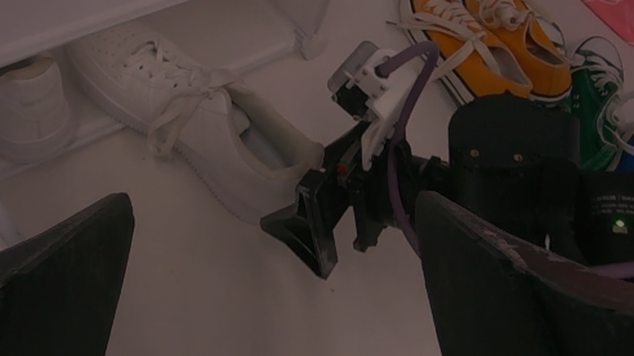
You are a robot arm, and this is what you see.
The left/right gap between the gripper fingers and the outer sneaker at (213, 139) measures 5.2 cm left.
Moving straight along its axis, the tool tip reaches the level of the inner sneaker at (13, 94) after 19.7 cm.
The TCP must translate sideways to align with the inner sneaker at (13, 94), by 20.3 cm left.
